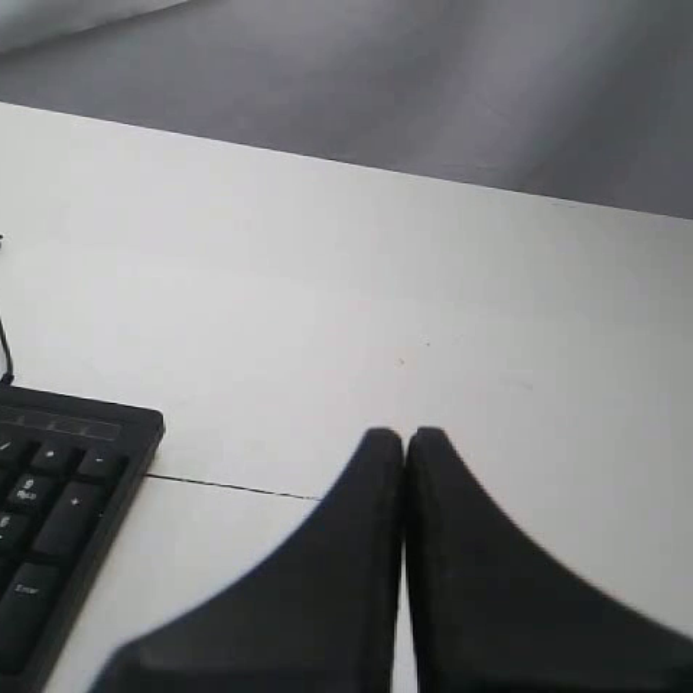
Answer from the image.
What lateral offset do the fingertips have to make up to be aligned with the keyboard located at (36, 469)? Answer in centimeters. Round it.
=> 15 to the left
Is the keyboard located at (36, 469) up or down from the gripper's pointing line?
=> down
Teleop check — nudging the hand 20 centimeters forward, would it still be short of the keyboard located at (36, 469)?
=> no
